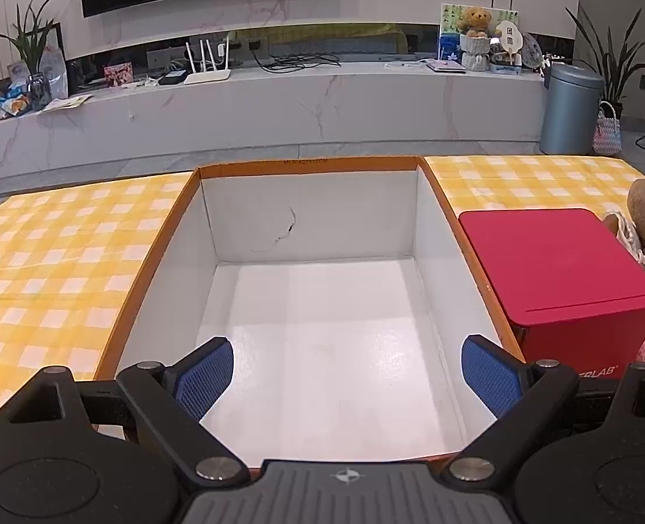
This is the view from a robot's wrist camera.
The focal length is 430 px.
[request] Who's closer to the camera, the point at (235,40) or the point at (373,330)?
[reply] the point at (373,330)
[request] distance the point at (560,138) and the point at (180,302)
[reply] 173.6 cm
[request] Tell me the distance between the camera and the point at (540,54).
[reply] 167.8 cm
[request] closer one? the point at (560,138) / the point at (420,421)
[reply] the point at (420,421)
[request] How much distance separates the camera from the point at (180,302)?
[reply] 32.5 cm
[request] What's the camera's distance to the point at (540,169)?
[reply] 60.6 cm
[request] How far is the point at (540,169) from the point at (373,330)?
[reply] 43.5 cm
